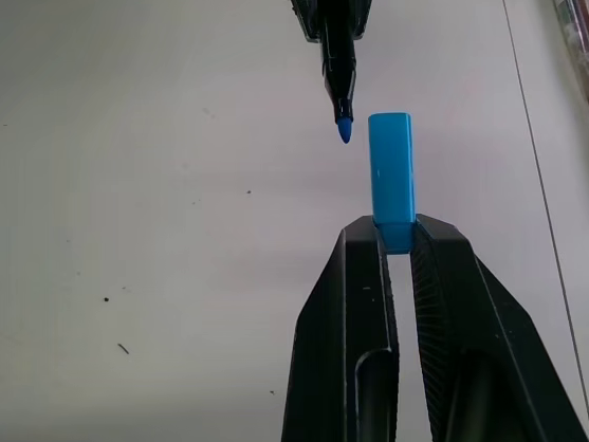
### how long is the cap actually, not in the image
3.5 centimetres

### What distance is the cap from the camera at?
9.9 centimetres

### For a two-finger grasp, how wide is the cap?
1.0 centimetres

